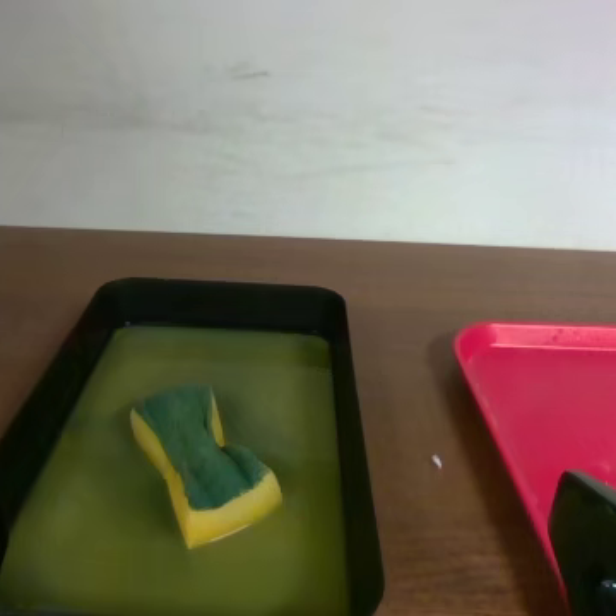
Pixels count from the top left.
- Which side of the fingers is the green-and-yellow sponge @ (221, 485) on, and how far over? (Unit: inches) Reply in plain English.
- The lateral move that lines the hand up with the green-and-yellow sponge @ (221, 485) is 1.2 in left.
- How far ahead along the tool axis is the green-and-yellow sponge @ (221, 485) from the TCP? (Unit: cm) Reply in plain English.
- For the fingertips to be even with the green-and-yellow sponge @ (221, 485), the arm must advance 13.9 cm.
